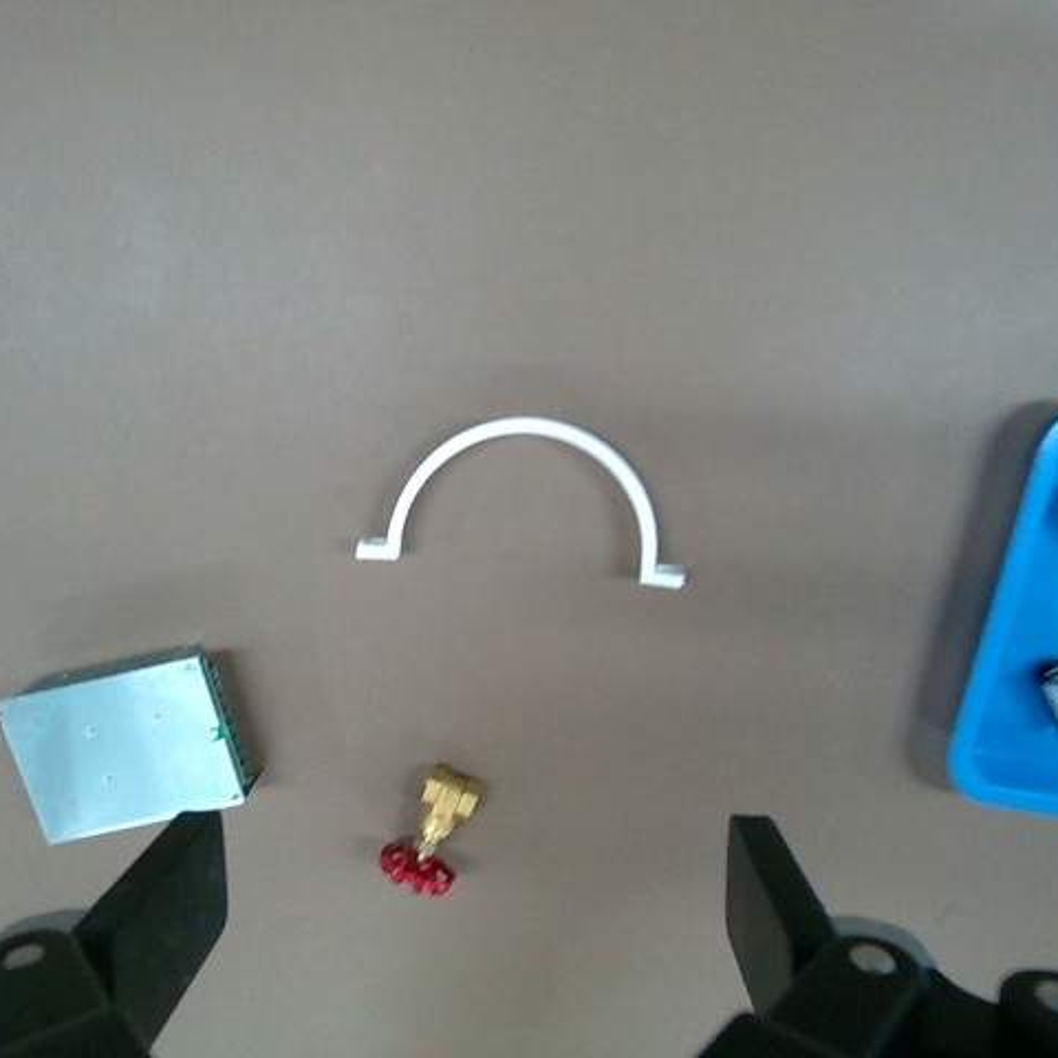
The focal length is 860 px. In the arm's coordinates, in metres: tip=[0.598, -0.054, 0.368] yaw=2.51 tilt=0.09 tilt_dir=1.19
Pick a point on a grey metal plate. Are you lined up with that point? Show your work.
Grey metal plate: pixel (126, 739)
Where the gripper would land: (498, 531)
Gap right in the image ≈ -0.230 m
Gap up in the image ≈ -0.117 m
Image right, in the arm's axes = (cos(yaw), sin(yaw)) = (cos(2.51), sin(2.51)) = (-0.807, 0.590)
Image up, in the arm's axes = (-sin(yaw), cos(yaw)) = (-0.590, -0.807)
Move = gap right · image right + gap up · image up = -0.230 · (-0.807, 0.590) + (-0.117) · (-0.590, -0.807) = (0.255, -0.041) m
Target = tip + move = (0.598, -0.054) + (0.255, -0.041) = (0.853, -0.095) m
Length of the move = √(0.255² + (-0.041)²) = 0.258 m
Lined up (within 0.02 m)? 0.258 ≥ 0.02, so no
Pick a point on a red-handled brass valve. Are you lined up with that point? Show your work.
Red-handled brass valve: pixel (430, 823)
Where the gripper would land: (498, 531)
Gap right in the image ≈ -0.049 m
Gap up in the image ≈ -0.186 m
Image right, in the arm's axes = (cos(yaw), sin(yaw)) = (cos(2.51), sin(2.51)) = (-0.807, 0.590)
Image up, in the arm's axes = (-sin(yaw), cos(yaw)) = (-0.590, -0.807)
Move = gap right · image right + gap up · image up = -0.049 · (-0.807, 0.590) + (-0.186) · (-0.590, -0.807) = (0.149, 0.121) m
Target = tip + move = (0.598, -0.054) + (0.149, 0.121) = (0.747, 0.067) m
Length of the move = √(0.149² + 0.121²) = 0.192 m
Lined up (within 0.02 m)? 0.192 ≥ 0.02, so no
